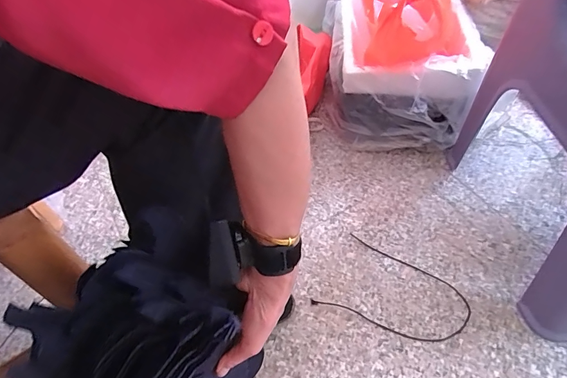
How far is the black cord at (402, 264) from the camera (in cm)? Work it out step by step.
Endpoints: (309, 299), (471, 317)
Actual size ≈ 26.3 cm
Size in pixels = sqrt((471 - 309)^2 + (317 - 299)^2) = 163 px
Focal length ≈ 380 px
Depth = focal length * actual size / size in pixels = 380 * 26.3 / 163 = 61.3 cm
